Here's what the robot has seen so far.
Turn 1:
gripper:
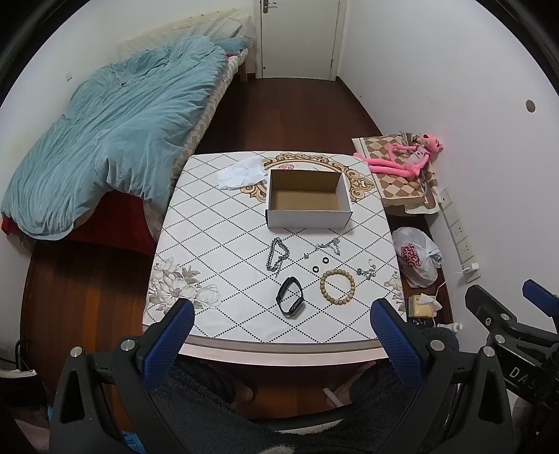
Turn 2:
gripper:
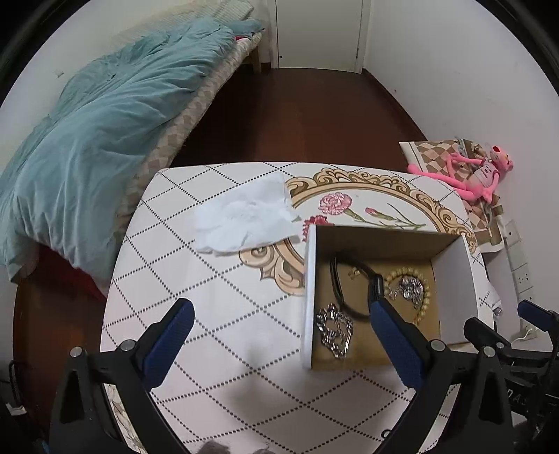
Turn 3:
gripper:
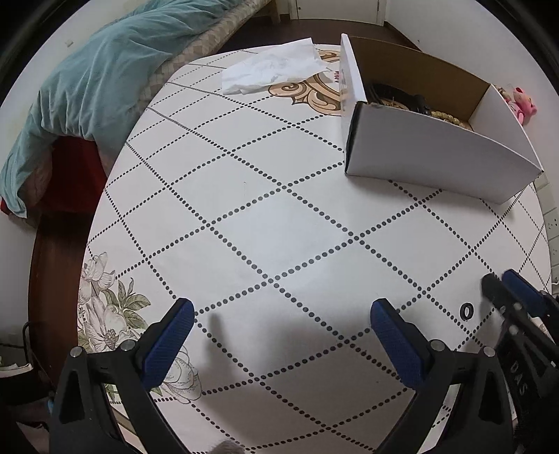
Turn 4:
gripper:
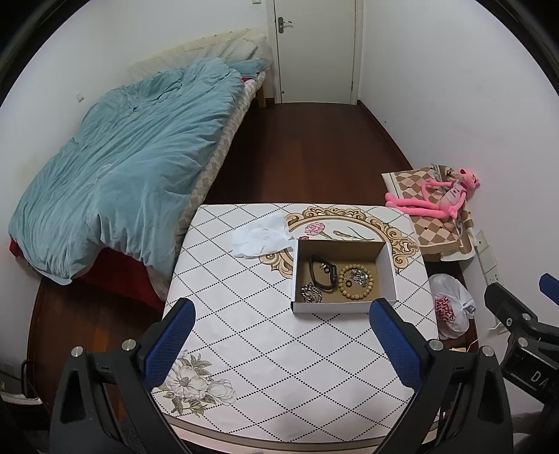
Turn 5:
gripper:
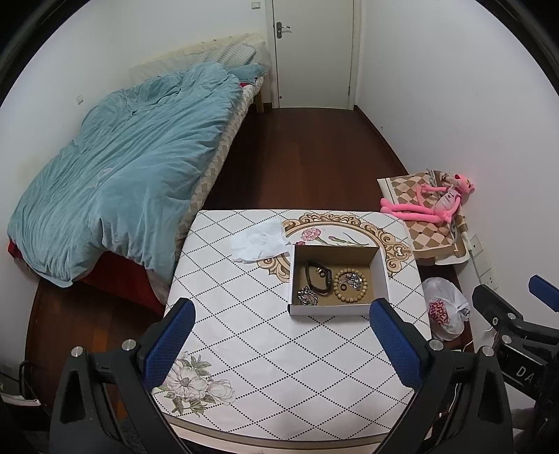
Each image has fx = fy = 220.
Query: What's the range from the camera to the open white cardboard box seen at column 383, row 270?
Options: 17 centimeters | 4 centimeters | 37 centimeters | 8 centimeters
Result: 37 centimeters
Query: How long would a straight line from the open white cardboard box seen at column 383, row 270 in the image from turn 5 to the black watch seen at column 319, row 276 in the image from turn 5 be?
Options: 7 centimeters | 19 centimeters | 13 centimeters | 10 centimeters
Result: 13 centimeters
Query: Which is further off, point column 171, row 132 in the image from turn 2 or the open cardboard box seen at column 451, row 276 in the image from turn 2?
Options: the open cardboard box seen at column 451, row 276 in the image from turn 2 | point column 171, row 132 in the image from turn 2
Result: point column 171, row 132 in the image from turn 2
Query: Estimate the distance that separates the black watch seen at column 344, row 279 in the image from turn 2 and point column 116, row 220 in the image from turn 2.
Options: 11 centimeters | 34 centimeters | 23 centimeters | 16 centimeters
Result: 34 centimeters
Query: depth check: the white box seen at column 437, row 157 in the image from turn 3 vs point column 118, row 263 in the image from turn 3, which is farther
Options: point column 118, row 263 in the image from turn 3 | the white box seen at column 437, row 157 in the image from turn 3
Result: point column 118, row 263 in the image from turn 3
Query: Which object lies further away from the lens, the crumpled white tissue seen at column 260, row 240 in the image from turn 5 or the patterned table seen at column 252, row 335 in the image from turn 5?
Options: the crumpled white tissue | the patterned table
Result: the crumpled white tissue
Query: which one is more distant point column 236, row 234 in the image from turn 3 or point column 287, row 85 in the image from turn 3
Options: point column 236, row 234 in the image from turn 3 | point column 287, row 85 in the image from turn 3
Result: point column 287, row 85 in the image from turn 3
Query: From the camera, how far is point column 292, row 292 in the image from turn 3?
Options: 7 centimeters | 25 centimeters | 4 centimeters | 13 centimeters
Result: 13 centimeters
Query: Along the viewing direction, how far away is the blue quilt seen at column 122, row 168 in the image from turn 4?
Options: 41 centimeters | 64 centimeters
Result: 41 centimeters
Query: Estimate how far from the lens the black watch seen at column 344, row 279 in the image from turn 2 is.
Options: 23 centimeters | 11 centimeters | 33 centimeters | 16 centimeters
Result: 23 centimeters
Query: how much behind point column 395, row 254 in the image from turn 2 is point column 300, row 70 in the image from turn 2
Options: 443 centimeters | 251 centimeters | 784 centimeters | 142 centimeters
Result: 142 centimeters
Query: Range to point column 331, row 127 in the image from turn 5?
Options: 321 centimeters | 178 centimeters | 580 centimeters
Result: 178 centimeters
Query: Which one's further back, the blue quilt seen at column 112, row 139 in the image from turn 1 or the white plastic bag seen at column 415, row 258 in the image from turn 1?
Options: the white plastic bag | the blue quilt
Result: the white plastic bag
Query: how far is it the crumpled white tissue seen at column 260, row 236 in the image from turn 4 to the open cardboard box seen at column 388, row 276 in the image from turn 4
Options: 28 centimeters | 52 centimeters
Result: 28 centimeters
